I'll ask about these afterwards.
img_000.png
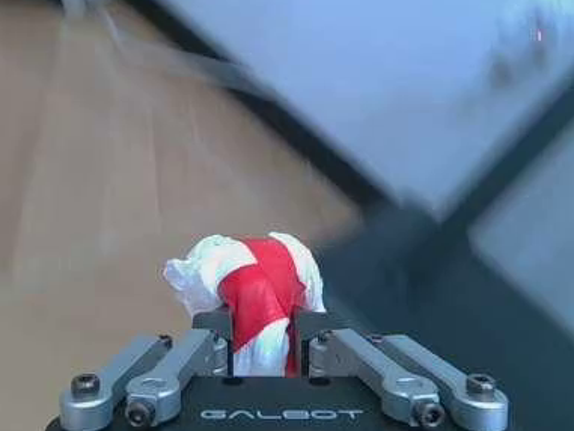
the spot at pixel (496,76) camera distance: 0.854 meters
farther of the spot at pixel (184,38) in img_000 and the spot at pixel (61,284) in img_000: The spot at pixel (184,38) in img_000
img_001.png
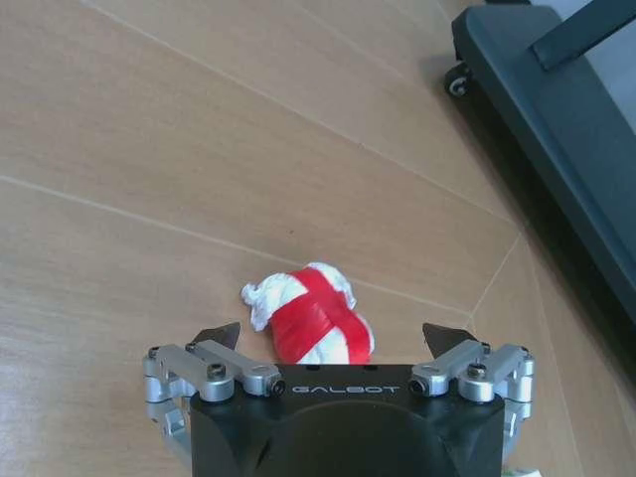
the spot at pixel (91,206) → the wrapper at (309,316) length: 0.154 meters
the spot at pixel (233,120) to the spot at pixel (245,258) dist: 0.123 meters
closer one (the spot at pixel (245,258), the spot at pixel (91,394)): The spot at pixel (91,394)
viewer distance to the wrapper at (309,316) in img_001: 0.210 meters
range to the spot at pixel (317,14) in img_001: 0.445 meters
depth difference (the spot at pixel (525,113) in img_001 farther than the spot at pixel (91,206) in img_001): 0.210 meters
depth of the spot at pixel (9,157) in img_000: 0.557 meters
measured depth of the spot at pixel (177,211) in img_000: 0.663 meters
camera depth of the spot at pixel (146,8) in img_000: 1.054 meters
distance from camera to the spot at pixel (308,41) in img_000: 0.958 meters
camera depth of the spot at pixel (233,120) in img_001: 0.327 meters
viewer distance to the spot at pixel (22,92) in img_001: 0.242 meters
